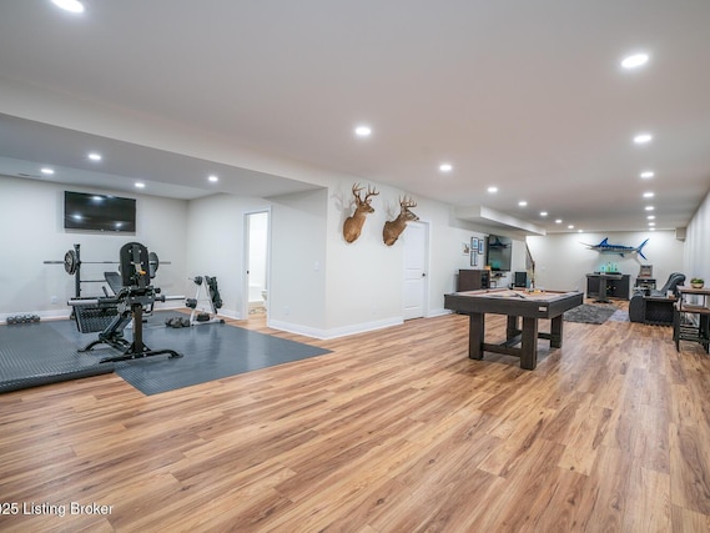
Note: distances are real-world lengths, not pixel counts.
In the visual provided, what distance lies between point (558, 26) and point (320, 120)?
2.12 m

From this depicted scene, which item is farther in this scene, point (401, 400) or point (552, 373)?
point (552, 373)

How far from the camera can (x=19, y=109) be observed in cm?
299

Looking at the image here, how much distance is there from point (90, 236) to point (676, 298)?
37.2 feet

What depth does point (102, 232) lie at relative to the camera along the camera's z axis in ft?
25.4

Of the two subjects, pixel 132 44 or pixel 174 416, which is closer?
pixel 132 44

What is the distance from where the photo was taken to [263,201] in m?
6.75

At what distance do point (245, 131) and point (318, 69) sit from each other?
1608mm

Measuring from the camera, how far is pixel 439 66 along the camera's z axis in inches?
96.7

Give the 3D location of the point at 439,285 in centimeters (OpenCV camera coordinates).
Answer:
(196, 43, 815)

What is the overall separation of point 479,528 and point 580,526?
468mm

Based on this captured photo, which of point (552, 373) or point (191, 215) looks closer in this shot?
point (552, 373)

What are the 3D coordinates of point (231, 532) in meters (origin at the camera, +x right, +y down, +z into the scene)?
(-0.54, 1.17, 1.60)

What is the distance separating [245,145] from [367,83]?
2141 millimetres

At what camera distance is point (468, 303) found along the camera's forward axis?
13.9 ft

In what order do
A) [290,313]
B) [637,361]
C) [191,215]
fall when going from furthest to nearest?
[191,215], [290,313], [637,361]

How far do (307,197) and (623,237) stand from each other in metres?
12.8

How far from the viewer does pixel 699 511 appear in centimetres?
168

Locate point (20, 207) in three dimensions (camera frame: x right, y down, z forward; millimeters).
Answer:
(-6115, -1078, 6869)

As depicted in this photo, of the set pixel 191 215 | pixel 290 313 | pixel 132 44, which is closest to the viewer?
pixel 132 44

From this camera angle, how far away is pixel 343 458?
220 cm

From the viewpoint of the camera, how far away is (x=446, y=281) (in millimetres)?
8372

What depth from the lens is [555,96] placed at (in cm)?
282
